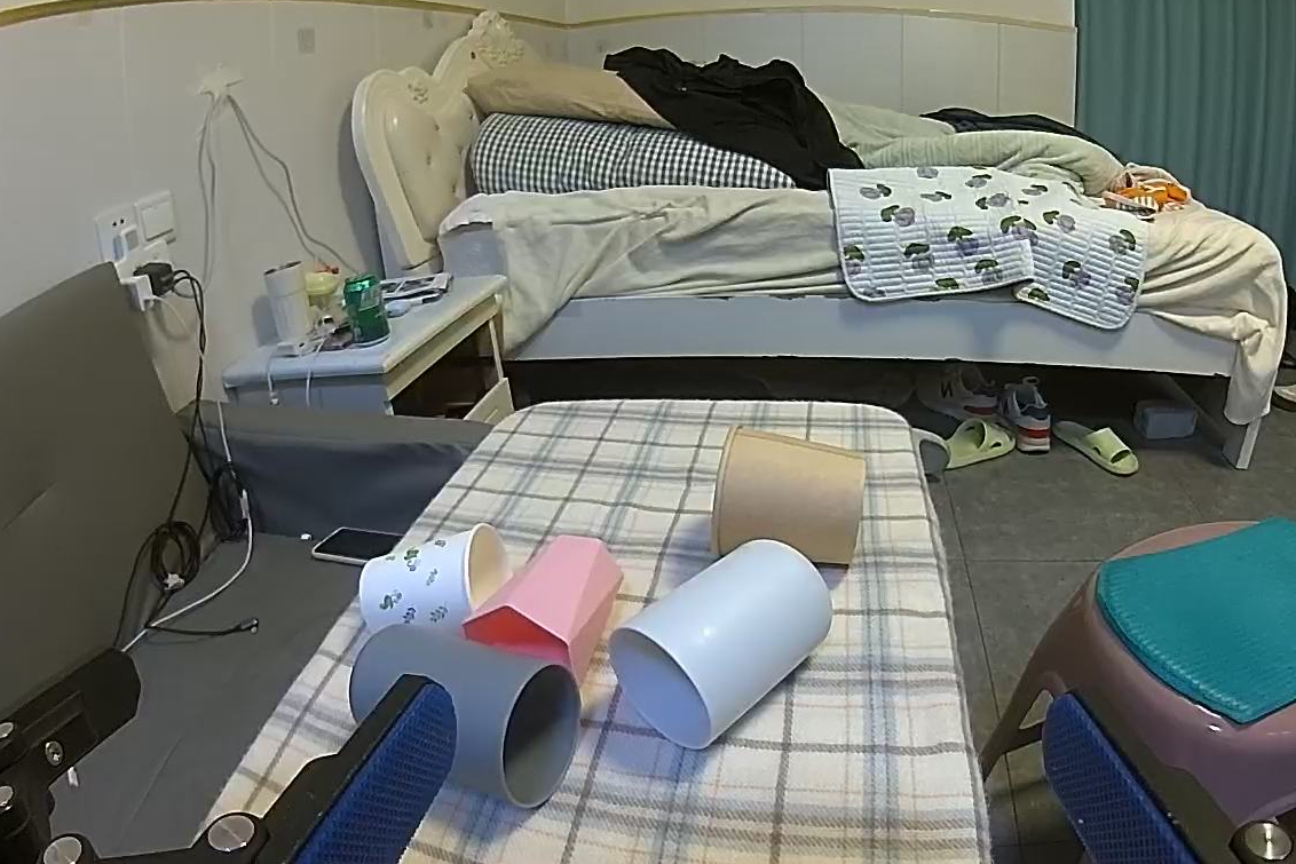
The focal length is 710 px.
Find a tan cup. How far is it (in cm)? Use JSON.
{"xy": [782, 489], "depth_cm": 41.9}
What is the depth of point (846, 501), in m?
0.418
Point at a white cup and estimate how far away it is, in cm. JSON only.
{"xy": [731, 633], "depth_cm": 31.8}
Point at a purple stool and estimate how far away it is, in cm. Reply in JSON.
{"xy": [1290, 762], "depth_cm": 35.6}
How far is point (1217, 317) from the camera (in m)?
1.300
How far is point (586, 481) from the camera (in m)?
0.562
